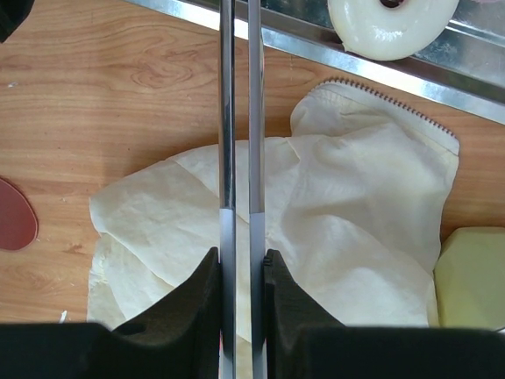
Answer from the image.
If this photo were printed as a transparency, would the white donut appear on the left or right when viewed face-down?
Left

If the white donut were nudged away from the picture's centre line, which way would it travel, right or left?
Right

